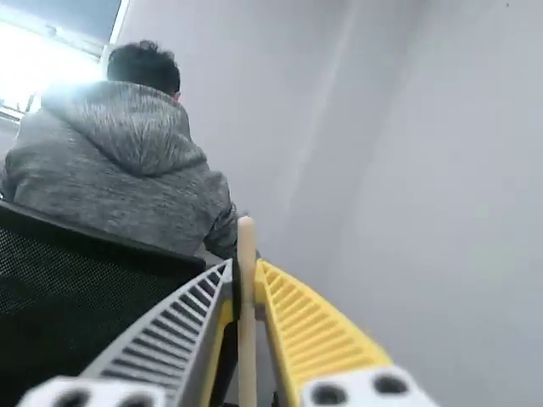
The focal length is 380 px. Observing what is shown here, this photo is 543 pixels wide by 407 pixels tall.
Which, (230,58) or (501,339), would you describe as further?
(230,58)

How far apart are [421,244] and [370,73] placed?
2.322ft

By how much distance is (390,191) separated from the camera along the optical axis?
1.184 meters

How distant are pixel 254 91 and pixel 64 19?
91.3 centimetres

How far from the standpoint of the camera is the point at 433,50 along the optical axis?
117.2 cm

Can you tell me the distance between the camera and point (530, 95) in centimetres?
83.1

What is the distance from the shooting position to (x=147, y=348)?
0.288 ft

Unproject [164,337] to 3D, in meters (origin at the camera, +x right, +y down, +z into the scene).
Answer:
(-0.023, 0.033, 0.092)

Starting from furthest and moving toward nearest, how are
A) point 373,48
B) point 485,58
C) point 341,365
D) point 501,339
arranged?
point 373,48 > point 485,58 > point 501,339 > point 341,365

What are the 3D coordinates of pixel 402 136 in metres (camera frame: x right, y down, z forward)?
(0.436, -0.193, 1.200)

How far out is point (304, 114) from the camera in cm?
154.6

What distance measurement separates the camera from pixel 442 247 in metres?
0.939

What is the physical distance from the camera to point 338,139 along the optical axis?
1446mm

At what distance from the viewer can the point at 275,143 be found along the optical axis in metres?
1.556

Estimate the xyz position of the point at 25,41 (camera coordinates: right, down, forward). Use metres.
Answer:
(-1.039, -0.689, 1.689)

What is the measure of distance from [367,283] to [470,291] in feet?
1.207

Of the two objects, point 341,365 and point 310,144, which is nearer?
point 341,365

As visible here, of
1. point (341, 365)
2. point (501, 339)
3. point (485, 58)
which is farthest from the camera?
point (485, 58)

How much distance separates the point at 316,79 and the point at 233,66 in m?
0.339

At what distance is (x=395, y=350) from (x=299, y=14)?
1265mm

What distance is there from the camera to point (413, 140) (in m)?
1.146

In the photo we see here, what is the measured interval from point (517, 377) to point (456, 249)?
290mm

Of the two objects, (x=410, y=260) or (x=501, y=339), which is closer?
(x=501, y=339)
